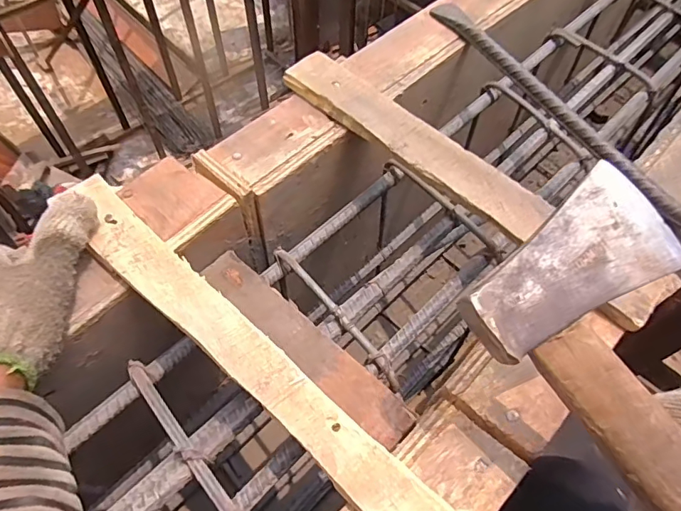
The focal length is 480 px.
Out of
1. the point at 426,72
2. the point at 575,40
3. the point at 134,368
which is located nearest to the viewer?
the point at 134,368

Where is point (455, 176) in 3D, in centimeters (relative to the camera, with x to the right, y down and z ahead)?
(9.2, -6.2, 38.0)

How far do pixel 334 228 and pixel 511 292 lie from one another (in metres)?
0.24

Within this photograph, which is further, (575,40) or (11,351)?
(575,40)

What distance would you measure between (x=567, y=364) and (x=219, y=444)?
0.772 ft

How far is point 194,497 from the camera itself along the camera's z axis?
604mm

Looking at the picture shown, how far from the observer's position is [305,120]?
42.8 cm

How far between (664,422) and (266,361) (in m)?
0.21

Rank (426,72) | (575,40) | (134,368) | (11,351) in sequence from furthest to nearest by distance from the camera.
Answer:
(575,40)
(426,72)
(134,368)
(11,351)

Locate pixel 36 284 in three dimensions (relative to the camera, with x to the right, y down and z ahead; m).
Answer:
(-0.179, 0.018, 0.293)

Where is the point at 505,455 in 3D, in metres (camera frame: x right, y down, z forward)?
(0.099, 0.119, 0.277)

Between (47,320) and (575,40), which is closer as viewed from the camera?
(47,320)

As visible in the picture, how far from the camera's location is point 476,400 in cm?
29.7

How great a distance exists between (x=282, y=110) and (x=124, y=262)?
0.642 ft

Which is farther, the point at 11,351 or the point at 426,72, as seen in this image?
the point at 426,72

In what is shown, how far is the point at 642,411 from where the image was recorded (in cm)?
21.0

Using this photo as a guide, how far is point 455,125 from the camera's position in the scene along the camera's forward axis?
51.6cm

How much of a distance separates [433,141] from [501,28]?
23.1 centimetres

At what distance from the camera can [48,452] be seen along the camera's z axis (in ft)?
0.82

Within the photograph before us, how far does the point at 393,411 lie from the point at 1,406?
219 mm

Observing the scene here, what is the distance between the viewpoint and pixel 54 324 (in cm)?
29.4

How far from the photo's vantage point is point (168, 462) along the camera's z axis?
0.33 meters

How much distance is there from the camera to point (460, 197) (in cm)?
37.2
